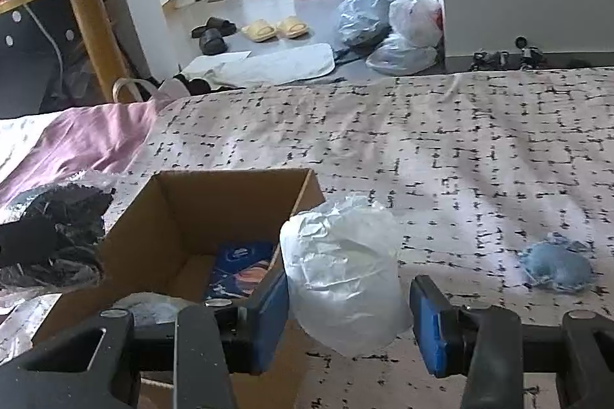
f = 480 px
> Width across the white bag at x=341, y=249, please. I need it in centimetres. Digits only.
3.0
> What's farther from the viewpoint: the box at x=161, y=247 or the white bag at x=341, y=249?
box
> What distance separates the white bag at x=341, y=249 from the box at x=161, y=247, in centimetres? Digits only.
32.8
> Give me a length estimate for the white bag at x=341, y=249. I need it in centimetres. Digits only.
4.4
